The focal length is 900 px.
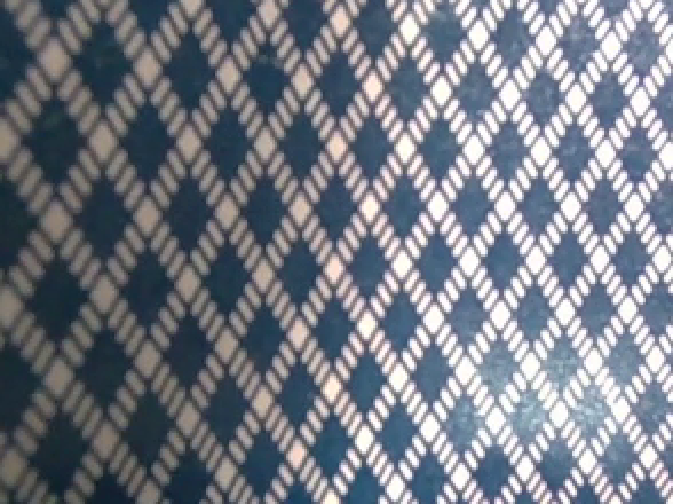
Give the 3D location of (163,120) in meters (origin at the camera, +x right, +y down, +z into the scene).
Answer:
(-0.009, -0.007, 0.045)

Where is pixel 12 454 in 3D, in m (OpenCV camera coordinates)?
(-0.015, 0.009, 0.043)

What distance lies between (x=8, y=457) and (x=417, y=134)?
26 millimetres

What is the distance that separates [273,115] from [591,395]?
0.081 feet

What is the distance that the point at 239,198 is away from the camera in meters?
0.047

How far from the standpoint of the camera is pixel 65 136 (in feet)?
0.143

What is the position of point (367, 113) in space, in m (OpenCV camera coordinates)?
(0.002, -0.007, 0.048)

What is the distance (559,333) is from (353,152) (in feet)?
0.053

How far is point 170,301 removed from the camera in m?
0.045

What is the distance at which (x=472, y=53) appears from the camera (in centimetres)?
4.9

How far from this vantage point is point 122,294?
0.044 meters

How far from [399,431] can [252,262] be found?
0.013m

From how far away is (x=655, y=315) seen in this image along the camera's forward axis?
2.06 inches

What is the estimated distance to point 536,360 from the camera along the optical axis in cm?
5.2

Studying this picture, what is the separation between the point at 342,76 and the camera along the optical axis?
1.87 inches

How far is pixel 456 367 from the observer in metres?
0.051
